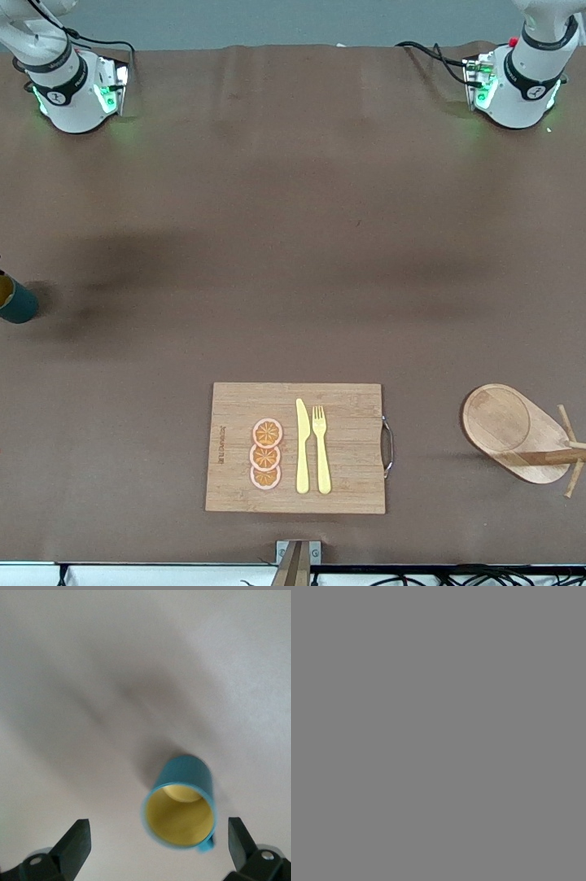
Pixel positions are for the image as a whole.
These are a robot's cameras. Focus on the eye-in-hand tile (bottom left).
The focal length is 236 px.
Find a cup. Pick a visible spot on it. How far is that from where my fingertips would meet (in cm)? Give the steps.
Where the fingertips would meet: pixel (159, 821), depth ~ 16.4 cm
Cup: pixel (179, 811), depth ~ 31.8 cm
Ahead = object depth - fingertip depth = 31.8 - 16.4 = 15.4 cm
Right of the fingertips ~ 1.7 cm
Down from the fingertips ~ 4.2 cm
Distance = sqrt(ahead**2 + right**2 + down**2) = sqrt(15.4**2 + 1.7**2 + 4.2**2) = 16.1 cm
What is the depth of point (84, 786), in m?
0.37
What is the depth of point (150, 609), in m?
0.29
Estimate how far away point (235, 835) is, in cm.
12.8
